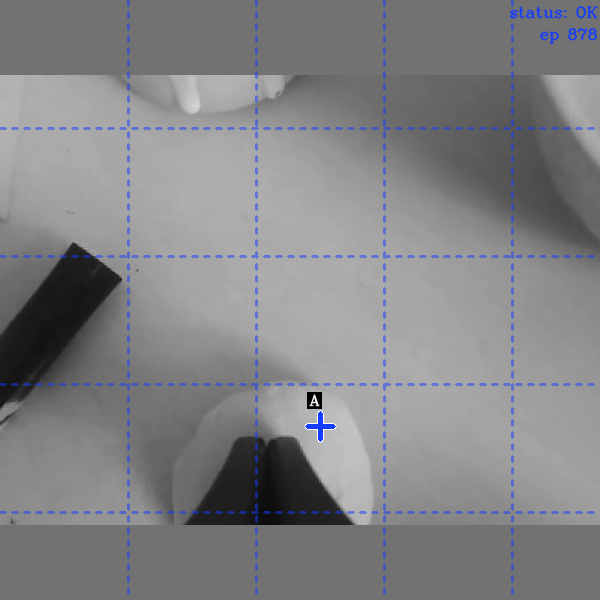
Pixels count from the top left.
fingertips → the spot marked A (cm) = 1.8
